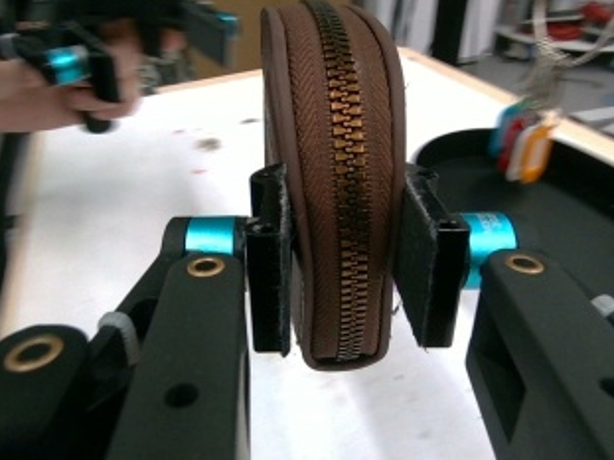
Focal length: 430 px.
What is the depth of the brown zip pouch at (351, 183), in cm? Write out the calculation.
Real span ≈ 2.7 cm
Endpoints: (288, 186), (404, 181)
Apparent span = √((404 − 288)² + (186 − 181)²) = 116 px
Distance from the camera = focal length × real span / apparent span = 430 × 2.7 / 116 = 10.0 cm
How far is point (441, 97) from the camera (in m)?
0.530
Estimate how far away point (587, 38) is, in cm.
242.7
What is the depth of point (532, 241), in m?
0.086
